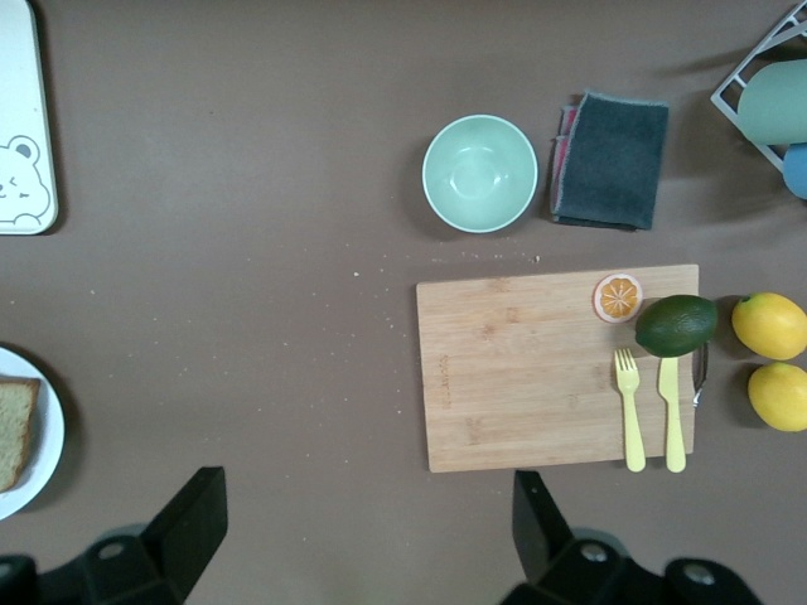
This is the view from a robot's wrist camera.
> Looking at this wrist-camera photo, should the end effector go up or down to be pointed right at the green bowl at (481, 173)?
The answer is up.
> How far does the green bowl at (481, 173) lie from the point of view of this shot?
That's 0.547 m.
> Which way is the green bowl at (481, 173) from the fingertips, left or right, and how far?
Best guess: 0.098 m to the right.
